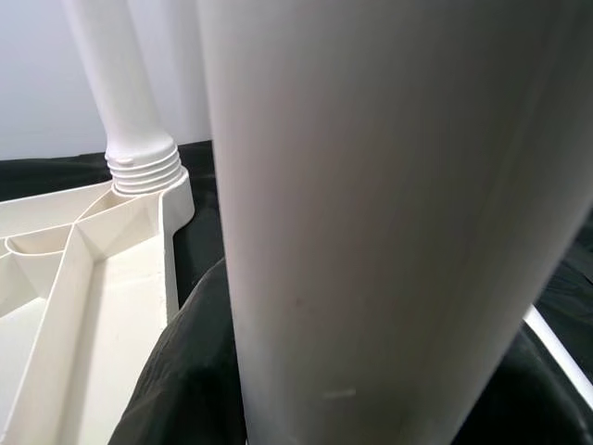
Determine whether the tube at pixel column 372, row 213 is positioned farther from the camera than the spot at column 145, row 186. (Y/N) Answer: N
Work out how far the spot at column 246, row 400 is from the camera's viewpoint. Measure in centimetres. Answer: The spot at column 246, row 400 sits about 6 centimetres away.
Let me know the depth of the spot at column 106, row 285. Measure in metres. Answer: Around 0.30 metres.
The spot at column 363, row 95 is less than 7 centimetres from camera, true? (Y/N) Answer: Y
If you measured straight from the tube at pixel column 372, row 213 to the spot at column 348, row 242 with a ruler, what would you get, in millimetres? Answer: That's roughly 5 millimetres.
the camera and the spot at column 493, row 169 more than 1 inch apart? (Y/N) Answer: Y
